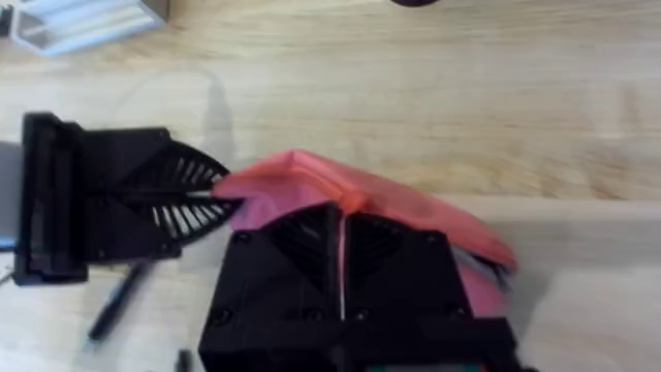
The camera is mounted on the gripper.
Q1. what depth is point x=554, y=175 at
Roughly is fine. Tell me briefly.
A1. The z-distance from the camera to point x=554, y=175 is 287 millimeters.

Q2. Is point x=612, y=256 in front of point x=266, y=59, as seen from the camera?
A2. Yes.

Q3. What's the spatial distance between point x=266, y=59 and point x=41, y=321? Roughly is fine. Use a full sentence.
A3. The real-world distance between point x=266, y=59 and point x=41, y=321 is approximately 356 millimeters.

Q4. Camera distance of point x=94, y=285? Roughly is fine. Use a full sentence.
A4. From where the picture was taken, point x=94, y=285 is about 381 millimeters away.

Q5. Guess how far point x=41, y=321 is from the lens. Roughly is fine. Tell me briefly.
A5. The distance between the lens and point x=41, y=321 is 389 millimeters.

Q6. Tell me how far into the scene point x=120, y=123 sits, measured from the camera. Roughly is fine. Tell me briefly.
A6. The camera depth at point x=120, y=123 is 419 millimeters.

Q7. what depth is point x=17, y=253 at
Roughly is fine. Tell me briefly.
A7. The depth of point x=17, y=253 is 203 millimeters.

